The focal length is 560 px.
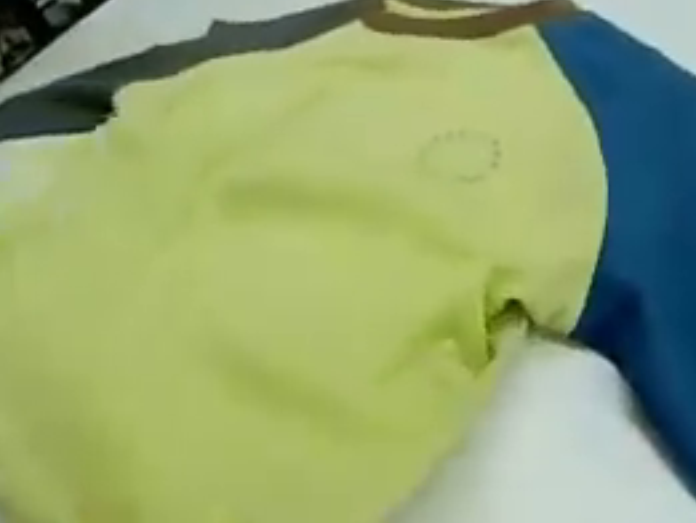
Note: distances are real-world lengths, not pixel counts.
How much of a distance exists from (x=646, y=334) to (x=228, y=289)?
0.134 m

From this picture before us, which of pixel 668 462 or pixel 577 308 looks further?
pixel 577 308

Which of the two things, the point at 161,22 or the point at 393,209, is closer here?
the point at 393,209

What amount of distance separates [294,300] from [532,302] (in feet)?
0.240

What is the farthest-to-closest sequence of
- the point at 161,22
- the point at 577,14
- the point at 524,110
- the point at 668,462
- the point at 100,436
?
1. the point at 161,22
2. the point at 577,14
3. the point at 524,110
4. the point at 100,436
5. the point at 668,462

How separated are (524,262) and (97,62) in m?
0.495

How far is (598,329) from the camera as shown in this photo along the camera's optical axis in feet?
0.516

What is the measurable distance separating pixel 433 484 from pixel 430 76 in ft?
0.635

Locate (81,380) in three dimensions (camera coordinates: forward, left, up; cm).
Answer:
(16.6, 8.6, -3.8)

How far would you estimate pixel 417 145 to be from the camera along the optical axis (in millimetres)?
221

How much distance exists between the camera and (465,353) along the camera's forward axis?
6.06 inches

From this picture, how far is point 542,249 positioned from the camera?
0.171m

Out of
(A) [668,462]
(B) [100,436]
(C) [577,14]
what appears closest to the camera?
(A) [668,462]

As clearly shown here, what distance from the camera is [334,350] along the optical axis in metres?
0.160

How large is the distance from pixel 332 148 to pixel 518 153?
7.4 cm

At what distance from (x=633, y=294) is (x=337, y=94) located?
0.165 meters

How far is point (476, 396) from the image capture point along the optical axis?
14.9 centimetres

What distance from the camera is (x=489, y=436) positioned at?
149 millimetres

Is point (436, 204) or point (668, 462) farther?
point (436, 204)

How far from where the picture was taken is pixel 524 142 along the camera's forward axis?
0.704 feet

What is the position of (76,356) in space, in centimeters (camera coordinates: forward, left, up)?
(17.3, 9.1, -3.1)

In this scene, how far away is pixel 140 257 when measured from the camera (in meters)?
0.210

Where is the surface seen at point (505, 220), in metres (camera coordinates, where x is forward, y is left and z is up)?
(0.183, -0.053, 0.014)
